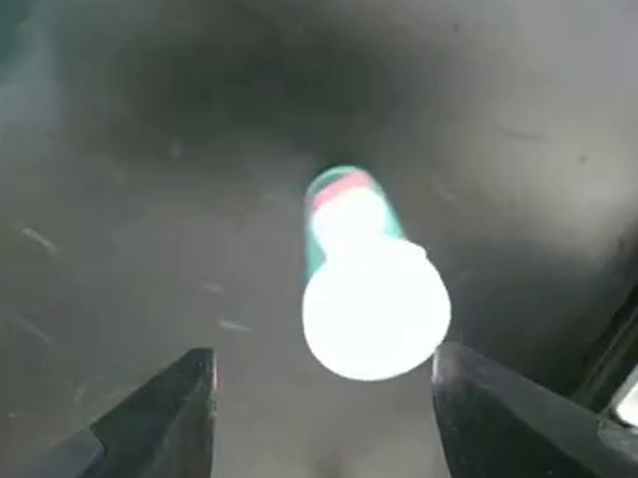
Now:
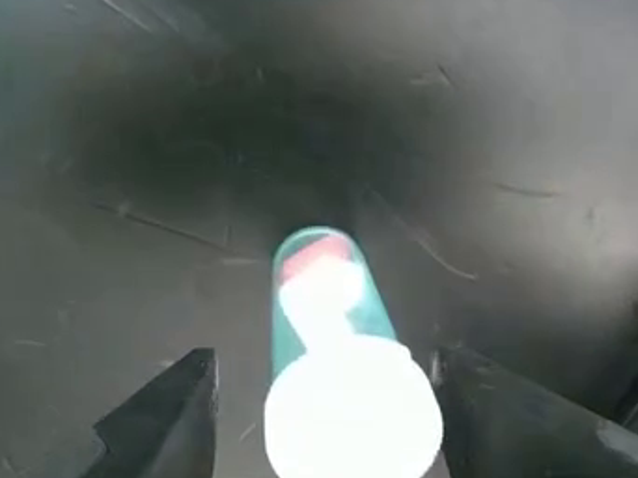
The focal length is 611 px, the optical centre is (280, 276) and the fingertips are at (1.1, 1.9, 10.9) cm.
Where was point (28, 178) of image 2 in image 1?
[96, 123]
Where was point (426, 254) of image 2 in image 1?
[437, 192]
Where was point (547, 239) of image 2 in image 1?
[543, 181]
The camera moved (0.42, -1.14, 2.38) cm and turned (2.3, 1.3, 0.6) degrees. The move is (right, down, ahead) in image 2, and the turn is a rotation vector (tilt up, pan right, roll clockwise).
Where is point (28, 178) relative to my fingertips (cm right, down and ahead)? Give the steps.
Same point in image 1: (96, 123)
Lens distortion: small
With the camera's turn undone = (96, 123) rotated by (-2.3, -1.3, -0.6) degrees = (81, 150)
Parallax in x = 81 - 28 = 53 px
Pixels from centre = 81 - 280 = -199 px
Depth = (focal length * move right - pixels from centre * move ahead) / parallax = (611 * 0.42 - (-199) * 2.38) / 53 = (256.62 - (-473.62)) / 53 = 730.24 / 53 = 13.8 cm
Right of the camera = (x - centre x) * depth / focal length = (28 - 280) * 13.8 / 611 = -5.7 cm
Down from the camera = (y - centre y) * depth / focal length = (178 - 276) * 13.8 / 611 = -2.2 cm
Offset = (right, down, depth) - fingertips = (-5.7, -2.2, 13.8) - (1.1, 1.9, 10.9) = (-6.8, -4.1, 2.9) cm
Between the fingers? no
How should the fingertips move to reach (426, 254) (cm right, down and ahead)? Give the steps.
Same point in image 1: (437, 192)
Lens distortion: small
With the camera's turn undone = (437, 192) rotated by (-2.3, -1.3, -0.6) degrees = (421, 216)
Parallax in y = 216 - 254 = -38 px
Pixels from centre = 216 - 276 = -60 px
Depth = (focal length * move down - pixels from centre * move ahead) / parallax = (611 * (-1.14) - (-60) * 2.38) / (-38) = (-696.54 - (-142.8)) / (-38) = -553.74 / (-38) = 14.6 cm
Right of the camera = (x - centre x) * depth / focal length = (426 - 280) * 14.6 / 611 = 3.5 cm
Down from the camera = (y - centre y) * depth / focal length = (254 - 276) * 14.6 / 611 = -0.5 cm
Offset = (right, down, depth) - fingertips = (3.5, -0.5, 14.6) - (1.1, 1.9, 10.9) = (2.4, -2.4, 3.7) cm
Between the fingers? no
